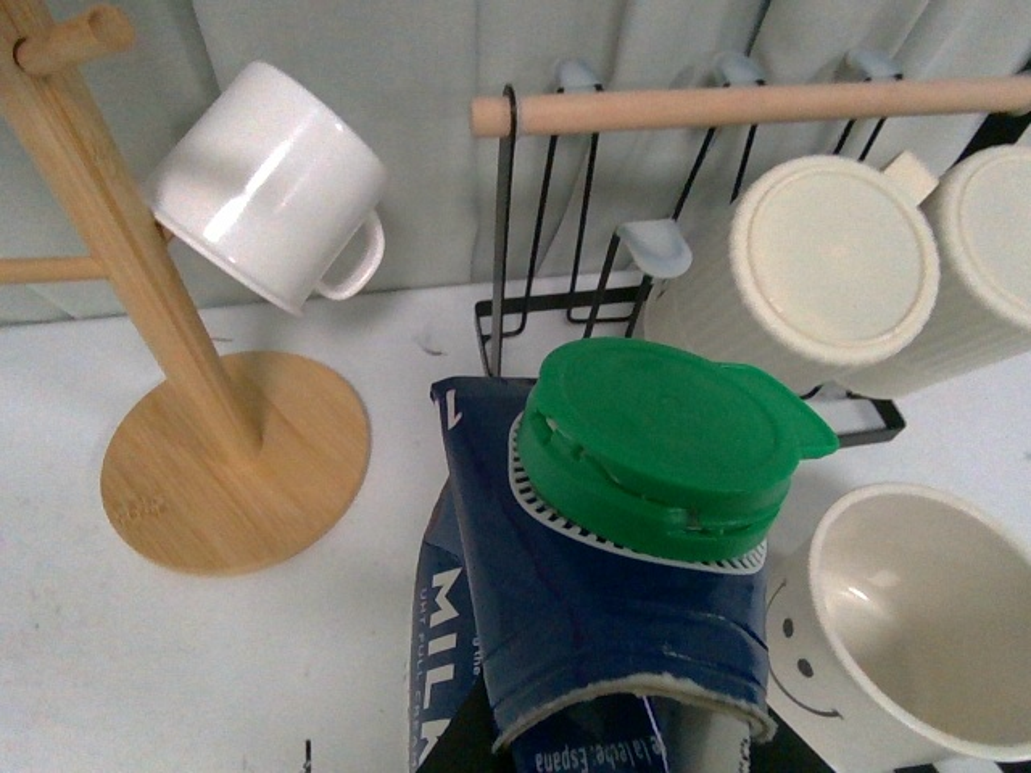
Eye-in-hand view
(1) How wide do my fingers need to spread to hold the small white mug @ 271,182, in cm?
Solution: Just about 8.9 cm.
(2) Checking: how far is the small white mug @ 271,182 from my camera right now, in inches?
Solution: Somewhere near 8.6 in.
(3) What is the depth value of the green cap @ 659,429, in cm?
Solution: Approximately 7.1 cm.
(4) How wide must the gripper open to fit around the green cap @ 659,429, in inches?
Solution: 1.2 in wide.
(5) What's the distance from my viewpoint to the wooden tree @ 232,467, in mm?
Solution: Roughly 308 mm from the viewpoint.
